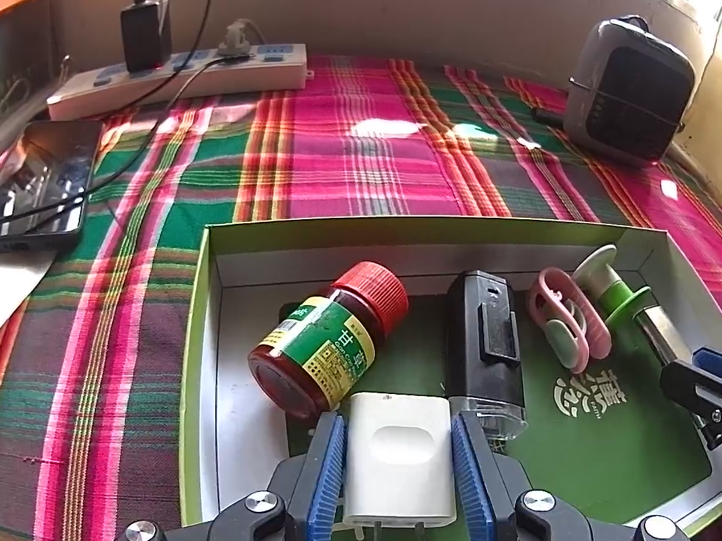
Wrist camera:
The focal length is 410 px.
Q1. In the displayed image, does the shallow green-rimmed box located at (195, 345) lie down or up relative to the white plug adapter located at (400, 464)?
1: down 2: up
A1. 2

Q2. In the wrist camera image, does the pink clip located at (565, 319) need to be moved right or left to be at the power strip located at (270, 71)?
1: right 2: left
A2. 2

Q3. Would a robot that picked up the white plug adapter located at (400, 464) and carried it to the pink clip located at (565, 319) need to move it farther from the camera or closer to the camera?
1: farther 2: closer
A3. 1

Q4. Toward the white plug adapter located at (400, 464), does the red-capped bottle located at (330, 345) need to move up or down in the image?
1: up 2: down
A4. 2

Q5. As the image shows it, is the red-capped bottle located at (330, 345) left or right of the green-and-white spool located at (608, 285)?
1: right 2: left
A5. 2

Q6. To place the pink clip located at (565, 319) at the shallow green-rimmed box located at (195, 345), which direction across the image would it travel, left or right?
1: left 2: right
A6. 1

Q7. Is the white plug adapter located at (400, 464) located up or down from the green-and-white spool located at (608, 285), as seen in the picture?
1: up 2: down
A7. 2

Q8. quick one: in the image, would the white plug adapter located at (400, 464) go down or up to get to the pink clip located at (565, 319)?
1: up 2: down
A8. 1

